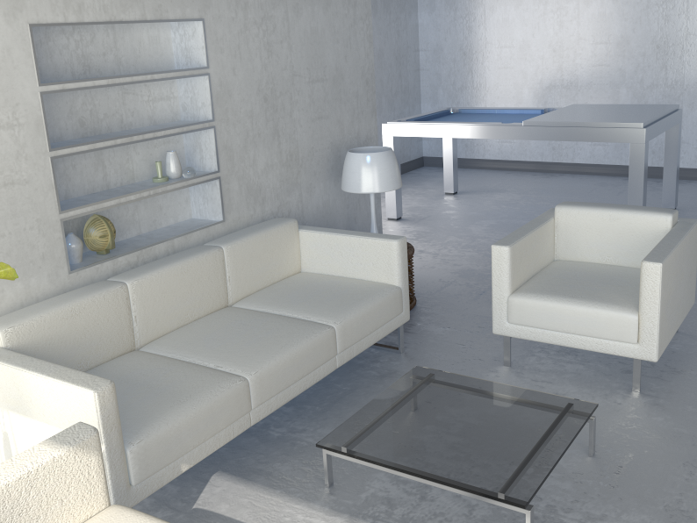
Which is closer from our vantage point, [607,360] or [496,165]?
[607,360]

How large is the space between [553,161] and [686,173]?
4.30 ft

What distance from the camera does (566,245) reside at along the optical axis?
3.97 m

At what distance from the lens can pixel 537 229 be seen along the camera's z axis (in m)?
3.80

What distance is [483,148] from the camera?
853 cm

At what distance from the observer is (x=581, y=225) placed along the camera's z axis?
389 centimetres

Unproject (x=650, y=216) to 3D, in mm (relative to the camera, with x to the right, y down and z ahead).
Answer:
(1440, -216, 3703)

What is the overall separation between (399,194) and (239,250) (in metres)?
3.07

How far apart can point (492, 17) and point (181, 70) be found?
5.33 meters

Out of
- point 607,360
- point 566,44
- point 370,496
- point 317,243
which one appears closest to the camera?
point 370,496

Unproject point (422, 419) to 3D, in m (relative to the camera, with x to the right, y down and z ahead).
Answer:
(0.27, 0.58, 2.86)

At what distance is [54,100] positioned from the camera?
3.28 meters

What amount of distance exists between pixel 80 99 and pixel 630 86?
5759 millimetres

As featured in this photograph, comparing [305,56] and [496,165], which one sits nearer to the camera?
[305,56]

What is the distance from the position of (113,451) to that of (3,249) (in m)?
1.00

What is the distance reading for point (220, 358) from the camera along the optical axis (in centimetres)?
305

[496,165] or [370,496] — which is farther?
[496,165]

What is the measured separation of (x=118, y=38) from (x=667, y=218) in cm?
268

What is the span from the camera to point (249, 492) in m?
2.82

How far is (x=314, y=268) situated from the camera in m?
4.07

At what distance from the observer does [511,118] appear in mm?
6480

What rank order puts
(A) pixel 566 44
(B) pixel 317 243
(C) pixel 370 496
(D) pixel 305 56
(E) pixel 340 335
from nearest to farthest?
(C) pixel 370 496, (E) pixel 340 335, (B) pixel 317 243, (D) pixel 305 56, (A) pixel 566 44

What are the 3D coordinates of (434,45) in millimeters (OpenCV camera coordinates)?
(945, -2389, 8519)
